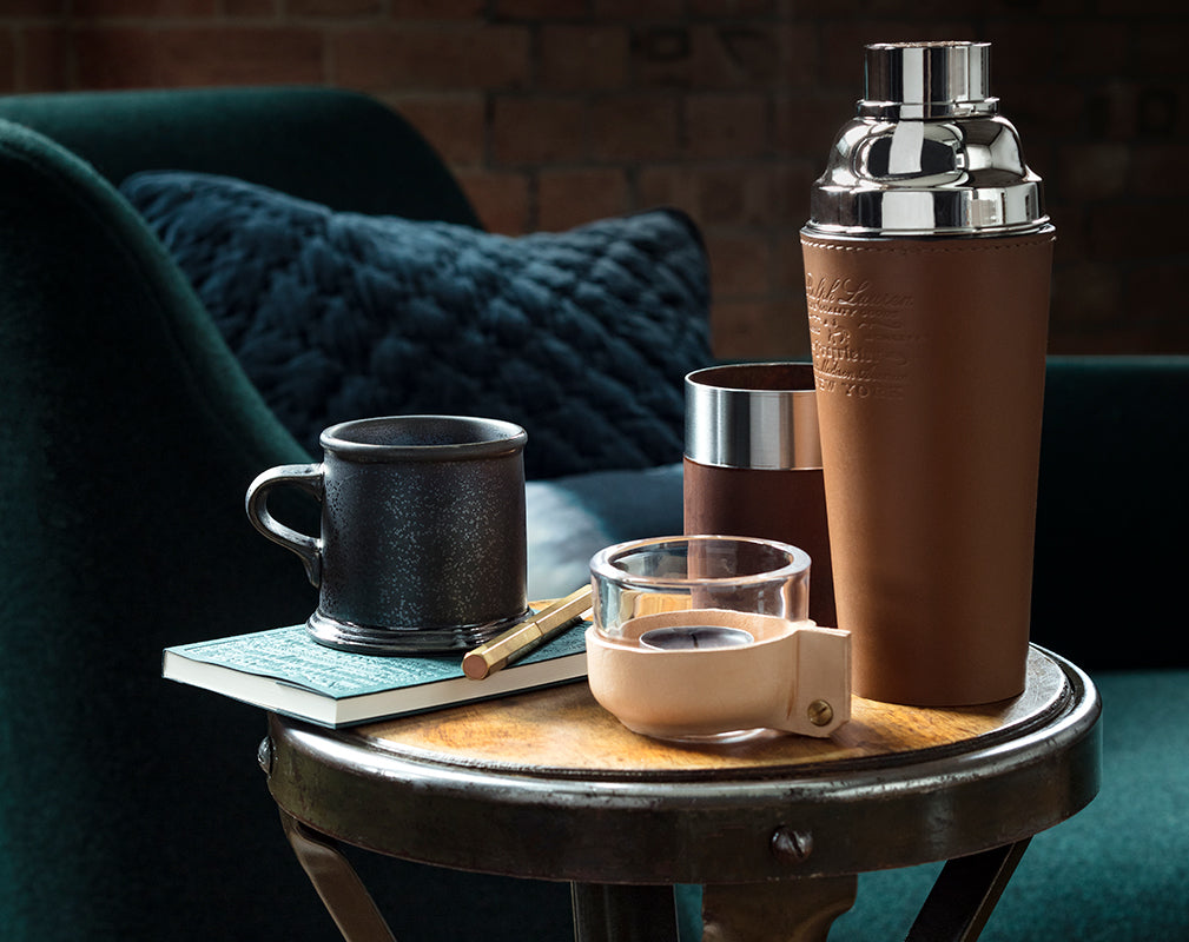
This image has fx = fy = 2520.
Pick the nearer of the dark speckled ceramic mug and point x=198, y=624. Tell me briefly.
Looks like the dark speckled ceramic mug.
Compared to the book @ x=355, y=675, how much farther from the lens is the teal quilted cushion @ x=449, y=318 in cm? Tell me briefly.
About 69.6 cm.
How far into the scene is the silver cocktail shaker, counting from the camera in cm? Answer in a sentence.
That's 96.4 cm.
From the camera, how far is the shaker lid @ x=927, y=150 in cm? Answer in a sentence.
The shaker lid @ x=927, y=150 sits about 97.0 cm away.
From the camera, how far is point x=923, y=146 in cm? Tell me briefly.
97.0 cm, roughly.
